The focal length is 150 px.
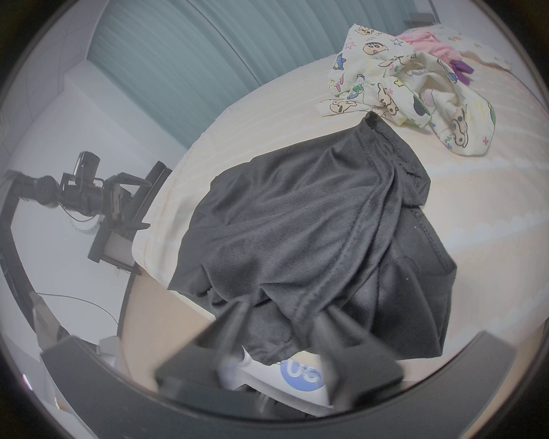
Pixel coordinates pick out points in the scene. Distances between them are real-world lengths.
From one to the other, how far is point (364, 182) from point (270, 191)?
0.330ft

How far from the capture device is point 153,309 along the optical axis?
1011 mm

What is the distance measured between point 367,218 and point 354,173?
6.0 cm

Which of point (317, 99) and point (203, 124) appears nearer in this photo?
point (317, 99)

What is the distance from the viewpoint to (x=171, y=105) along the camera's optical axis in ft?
4.654

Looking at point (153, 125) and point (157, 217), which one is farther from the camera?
point (153, 125)

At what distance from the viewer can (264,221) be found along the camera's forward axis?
0.489 ft

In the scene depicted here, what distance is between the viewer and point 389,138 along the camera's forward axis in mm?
124

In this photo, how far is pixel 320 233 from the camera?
11.1 centimetres

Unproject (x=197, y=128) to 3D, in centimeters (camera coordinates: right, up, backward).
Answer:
(-110.8, 132.6, -179.4)

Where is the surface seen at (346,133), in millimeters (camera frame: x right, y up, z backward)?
(90, 107, -155)

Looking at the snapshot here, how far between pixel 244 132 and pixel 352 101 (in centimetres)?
32.3

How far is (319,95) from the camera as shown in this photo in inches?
12.05

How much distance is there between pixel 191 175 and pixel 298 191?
0.496 m

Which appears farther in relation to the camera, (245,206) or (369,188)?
(245,206)

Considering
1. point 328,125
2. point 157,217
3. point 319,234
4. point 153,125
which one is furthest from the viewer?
point 153,125

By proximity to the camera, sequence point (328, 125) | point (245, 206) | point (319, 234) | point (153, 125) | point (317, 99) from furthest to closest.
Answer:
point (153, 125) > point (317, 99) > point (328, 125) > point (245, 206) > point (319, 234)

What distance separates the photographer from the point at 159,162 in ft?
5.884

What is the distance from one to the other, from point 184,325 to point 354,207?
1.143m

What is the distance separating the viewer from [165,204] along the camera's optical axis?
50.1 centimetres

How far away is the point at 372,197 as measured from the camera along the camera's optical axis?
0.349 ft

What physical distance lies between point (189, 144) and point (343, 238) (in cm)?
271.7

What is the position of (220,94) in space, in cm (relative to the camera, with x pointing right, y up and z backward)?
(-61.8, 144.5, -132.6)
